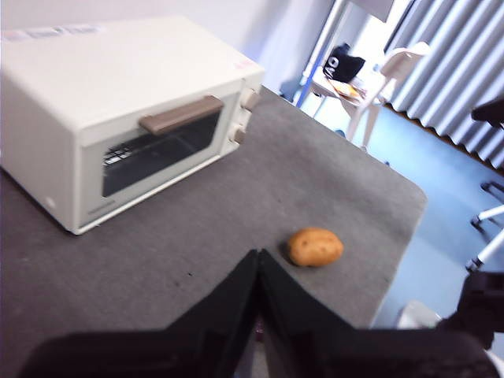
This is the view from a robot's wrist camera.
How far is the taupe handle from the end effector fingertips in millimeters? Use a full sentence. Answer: The separation between the fingertips and the taupe handle measures 343 mm.
